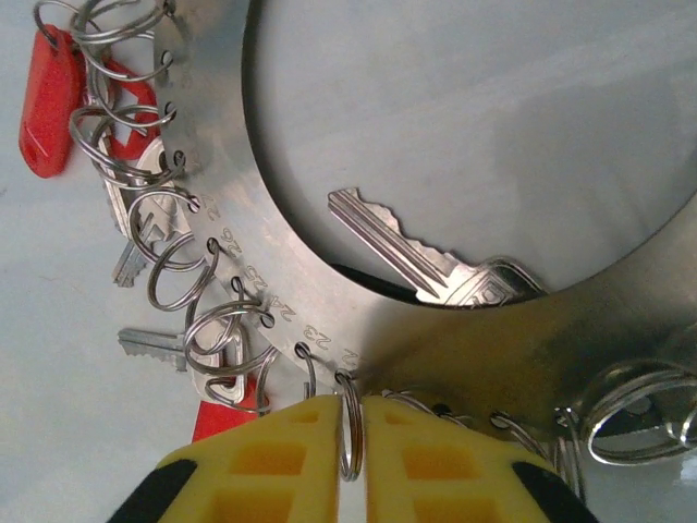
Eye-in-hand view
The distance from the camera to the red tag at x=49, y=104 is 122 millimetres.
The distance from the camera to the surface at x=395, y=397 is 92 millimetres.
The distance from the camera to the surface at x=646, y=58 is 67 millimetres.
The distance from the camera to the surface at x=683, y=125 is 67 millimetres.
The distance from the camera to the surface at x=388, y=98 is 86 millimetres.
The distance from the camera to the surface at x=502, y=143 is 79 millimetres.
